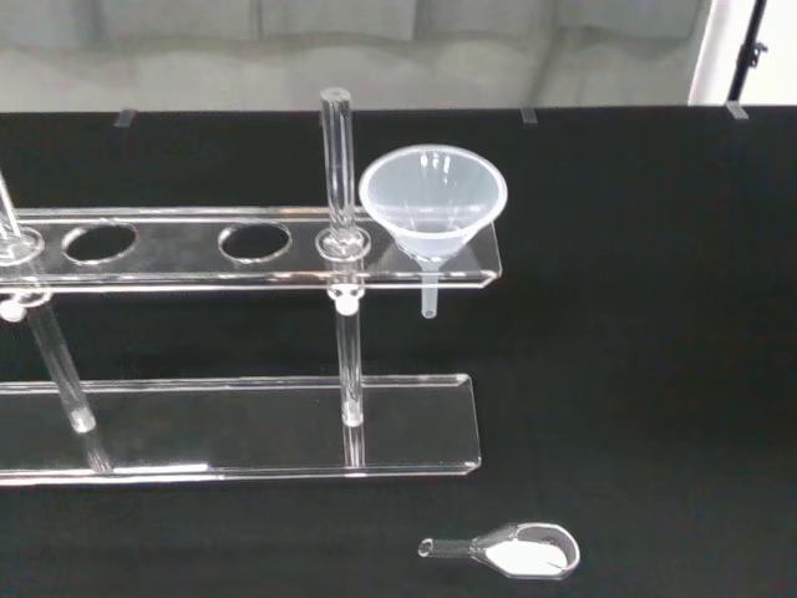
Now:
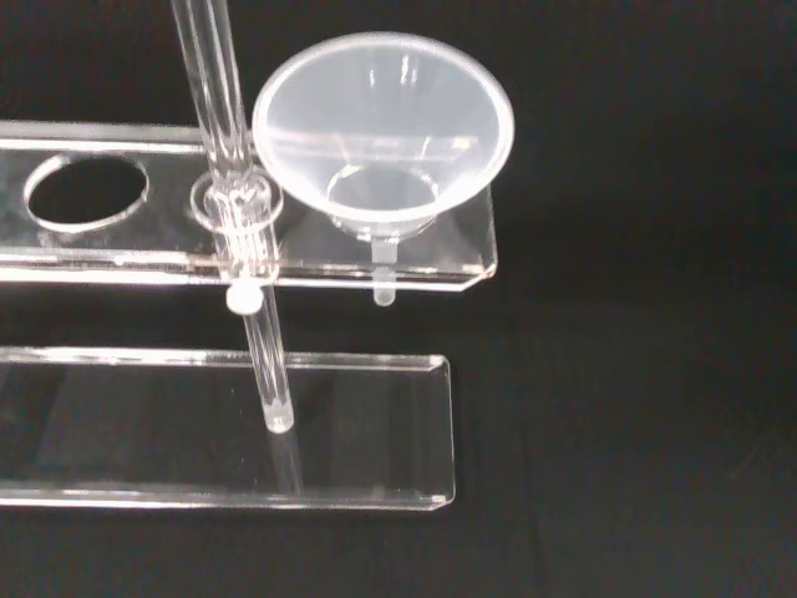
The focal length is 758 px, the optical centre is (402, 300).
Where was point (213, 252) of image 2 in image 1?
[329, 271]
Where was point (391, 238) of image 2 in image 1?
[435, 257]
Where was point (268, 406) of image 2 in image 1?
[346, 403]
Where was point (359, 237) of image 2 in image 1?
[416, 257]
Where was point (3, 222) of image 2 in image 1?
[206, 259]
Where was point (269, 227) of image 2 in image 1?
[360, 260]
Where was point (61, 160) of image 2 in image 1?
[238, 226]
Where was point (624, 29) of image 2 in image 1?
[587, 153]
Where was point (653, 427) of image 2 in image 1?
[621, 419]
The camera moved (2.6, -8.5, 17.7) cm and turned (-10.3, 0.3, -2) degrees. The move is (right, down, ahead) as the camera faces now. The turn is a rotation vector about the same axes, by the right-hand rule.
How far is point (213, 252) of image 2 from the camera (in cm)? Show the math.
Match in image 1: (329, 271)
Lens distortion: small
With the camera's turn undone = (329, 271) rotated by (10.3, -0.3, 2) degrees = (327, 129)
Shift in y = 129 - 252 = -123 px
Pixels from centre = 129 - 300 = -171 px
Depth = (focal length · move down - pixels from centre · move ahead) / shift = (758 · (-8.5) - (-171) · 17.7) / (-123) = (-6443 - (-3026.7)) / (-123) = -3416.3 / (-123) = 27.8 cm
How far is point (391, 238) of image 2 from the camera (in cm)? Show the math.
Match in image 1: (435, 257)
Lens distortion: small
With the camera's turn undone = (435, 257) rotated by (10.3, -0.3, 2) degrees = (436, 119)
Shift in y = 119 - 238 = -119 px
Pixels from centre = 119 - 300 = -181 px
Depth = (focal length · move down - pixels from centre · move ahead) / shift = (758 · (-8.5) - (-181) · 17.7) / (-119) = (-6443 - (-3203.7)) / (-119) = -3239.3 / (-119) = 27.2 cm
